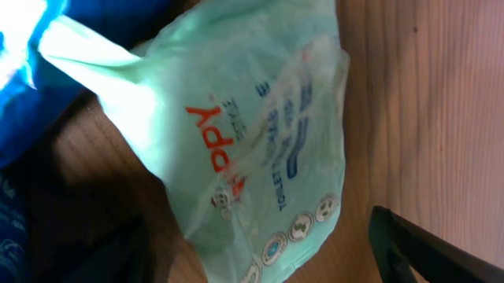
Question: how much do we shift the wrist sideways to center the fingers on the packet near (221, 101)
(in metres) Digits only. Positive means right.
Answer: -0.006

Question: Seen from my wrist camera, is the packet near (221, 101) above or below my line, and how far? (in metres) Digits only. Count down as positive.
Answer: -0.055

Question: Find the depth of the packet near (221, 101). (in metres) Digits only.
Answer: 0.059

